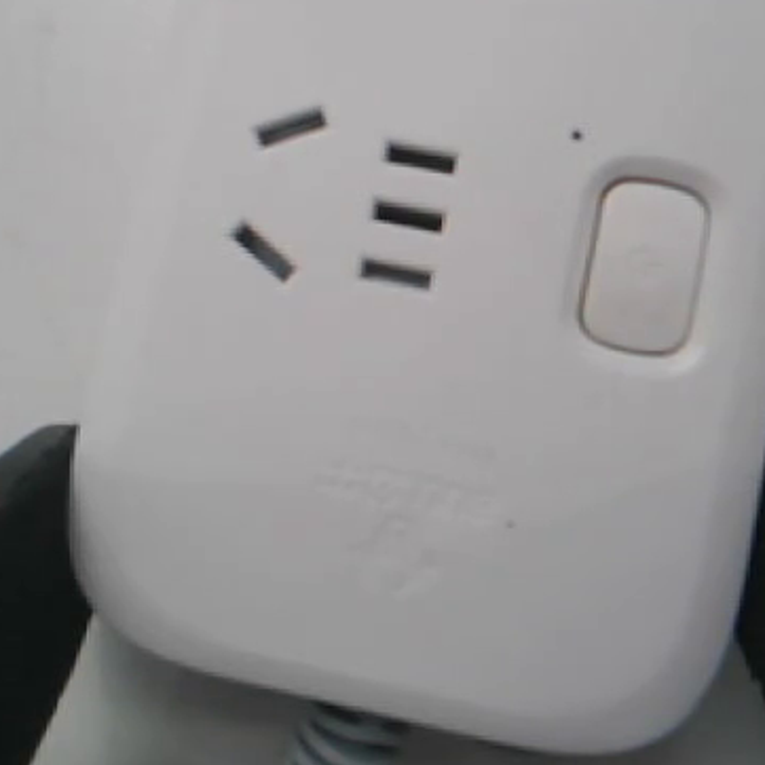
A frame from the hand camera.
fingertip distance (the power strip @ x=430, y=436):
0.017 meters
